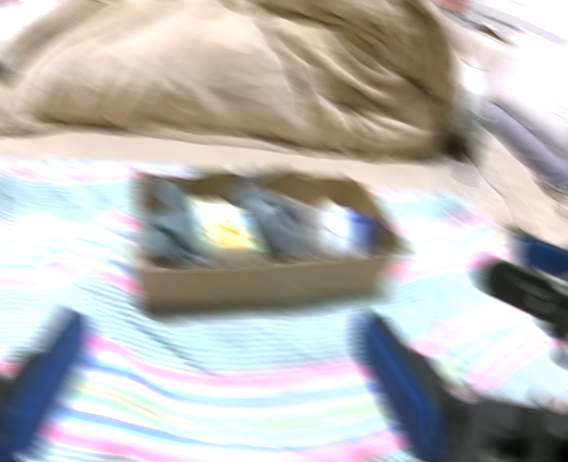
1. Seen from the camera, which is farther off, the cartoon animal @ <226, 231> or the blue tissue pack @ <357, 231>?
blue tissue pack
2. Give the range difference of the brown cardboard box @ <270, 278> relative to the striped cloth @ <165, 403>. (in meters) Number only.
0.061
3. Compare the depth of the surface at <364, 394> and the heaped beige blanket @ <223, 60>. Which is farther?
heaped beige blanket @ <223, 60>
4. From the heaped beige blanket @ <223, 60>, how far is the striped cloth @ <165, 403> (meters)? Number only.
0.507
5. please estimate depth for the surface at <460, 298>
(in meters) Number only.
0.419
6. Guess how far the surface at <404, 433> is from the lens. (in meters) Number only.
0.083
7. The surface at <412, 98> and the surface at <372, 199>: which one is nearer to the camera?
surface at <372, 199>
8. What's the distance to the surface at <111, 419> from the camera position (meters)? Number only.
0.185
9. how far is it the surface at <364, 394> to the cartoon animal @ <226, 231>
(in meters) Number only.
0.199
